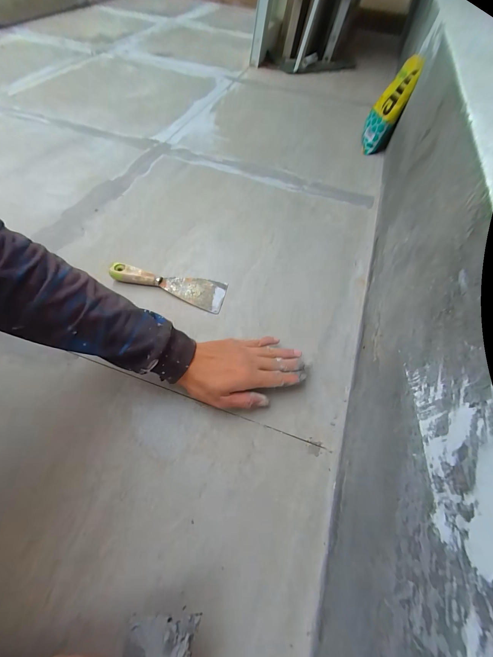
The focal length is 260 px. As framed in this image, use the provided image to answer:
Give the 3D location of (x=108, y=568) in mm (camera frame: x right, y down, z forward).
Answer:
(-145, 251, 272)

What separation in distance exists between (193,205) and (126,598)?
2.152ft

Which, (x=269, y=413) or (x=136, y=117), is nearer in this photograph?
(x=269, y=413)

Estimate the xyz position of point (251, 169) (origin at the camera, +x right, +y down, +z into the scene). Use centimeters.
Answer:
(1.3, -43.2, 69.8)

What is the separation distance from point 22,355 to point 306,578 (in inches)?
18.45

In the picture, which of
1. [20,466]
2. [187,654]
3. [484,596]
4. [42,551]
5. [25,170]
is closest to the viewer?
[484,596]

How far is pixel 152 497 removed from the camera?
30.6 cm

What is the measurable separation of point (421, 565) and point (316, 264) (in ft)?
1.48

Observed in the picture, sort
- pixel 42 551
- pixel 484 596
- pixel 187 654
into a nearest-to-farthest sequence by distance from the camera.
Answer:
pixel 484 596, pixel 187 654, pixel 42 551

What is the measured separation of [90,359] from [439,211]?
49.3cm

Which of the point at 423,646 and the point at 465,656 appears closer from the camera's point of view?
the point at 465,656

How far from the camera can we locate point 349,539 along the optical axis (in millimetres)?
245

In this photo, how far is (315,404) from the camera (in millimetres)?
372

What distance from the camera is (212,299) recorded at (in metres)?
0.46

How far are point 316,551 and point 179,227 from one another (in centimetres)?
59.2

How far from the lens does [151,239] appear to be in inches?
21.44

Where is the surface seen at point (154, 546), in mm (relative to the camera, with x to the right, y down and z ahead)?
(-100, 238, 283)

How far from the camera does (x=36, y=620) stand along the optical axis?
250 mm

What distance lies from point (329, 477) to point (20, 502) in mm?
365

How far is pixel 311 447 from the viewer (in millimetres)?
342

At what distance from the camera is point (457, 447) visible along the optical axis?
15.5cm

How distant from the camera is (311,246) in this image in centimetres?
53.3

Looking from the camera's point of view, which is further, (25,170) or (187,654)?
(25,170)
